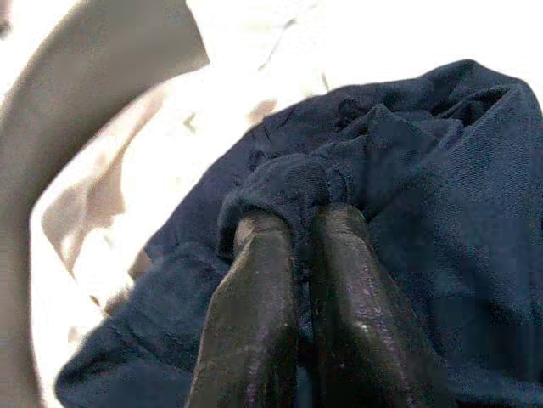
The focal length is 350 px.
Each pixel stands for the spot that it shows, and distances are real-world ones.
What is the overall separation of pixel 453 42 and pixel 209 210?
14.9cm

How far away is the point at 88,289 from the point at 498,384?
15.2 centimetres

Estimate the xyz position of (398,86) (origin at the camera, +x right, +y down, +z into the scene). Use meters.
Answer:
(0.052, -0.049, 0.142)

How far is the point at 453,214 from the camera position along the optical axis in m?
0.092

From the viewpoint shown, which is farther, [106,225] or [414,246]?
[106,225]

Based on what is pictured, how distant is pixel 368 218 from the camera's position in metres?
0.104

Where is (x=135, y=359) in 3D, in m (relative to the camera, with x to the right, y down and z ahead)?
(-0.043, 0.049, 0.107)

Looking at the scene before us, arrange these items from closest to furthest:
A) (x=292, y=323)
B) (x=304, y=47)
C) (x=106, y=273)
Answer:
(x=292, y=323) < (x=106, y=273) < (x=304, y=47)

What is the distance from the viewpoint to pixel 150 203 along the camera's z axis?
0.174 m

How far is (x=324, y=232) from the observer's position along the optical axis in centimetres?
7.6

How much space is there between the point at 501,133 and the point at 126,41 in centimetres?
16.8

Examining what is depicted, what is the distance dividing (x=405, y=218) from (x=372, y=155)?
0.023 m

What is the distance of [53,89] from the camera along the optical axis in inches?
5.58

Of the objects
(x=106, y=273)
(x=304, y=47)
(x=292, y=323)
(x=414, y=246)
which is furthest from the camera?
(x=304, y=47)

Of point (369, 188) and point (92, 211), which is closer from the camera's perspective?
point (369, 188)

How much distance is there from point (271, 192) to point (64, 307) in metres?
0.117

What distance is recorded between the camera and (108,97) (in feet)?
0.566

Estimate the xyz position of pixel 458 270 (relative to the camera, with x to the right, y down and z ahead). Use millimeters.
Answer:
(48, 17, 89)

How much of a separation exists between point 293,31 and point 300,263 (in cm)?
15.8

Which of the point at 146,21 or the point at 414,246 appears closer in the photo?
the point at 414,246

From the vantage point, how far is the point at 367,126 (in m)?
0.118

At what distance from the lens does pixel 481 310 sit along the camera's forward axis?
84mm

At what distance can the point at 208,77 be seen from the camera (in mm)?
197
